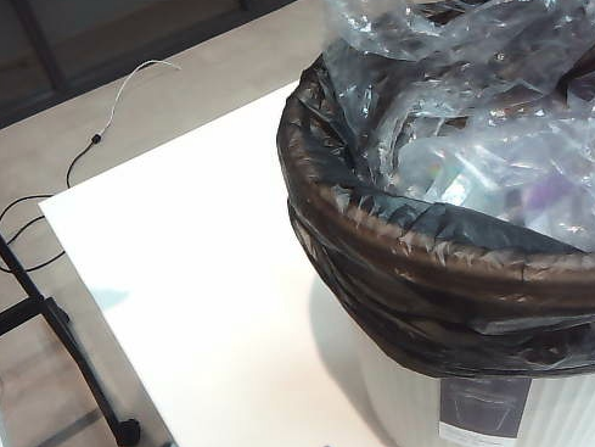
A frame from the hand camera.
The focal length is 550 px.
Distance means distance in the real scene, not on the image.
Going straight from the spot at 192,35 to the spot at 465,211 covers 2901 mm.
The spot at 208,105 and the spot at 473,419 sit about 2286 mm from each other.
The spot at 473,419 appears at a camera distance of 310 mm.
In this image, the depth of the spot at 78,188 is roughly 745 mm.
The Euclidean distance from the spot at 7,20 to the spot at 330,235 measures 2703 mm.
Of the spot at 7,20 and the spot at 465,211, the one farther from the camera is the spot at 7,20.
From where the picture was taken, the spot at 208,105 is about 2453 mm away.
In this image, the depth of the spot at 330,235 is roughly 245 mm.
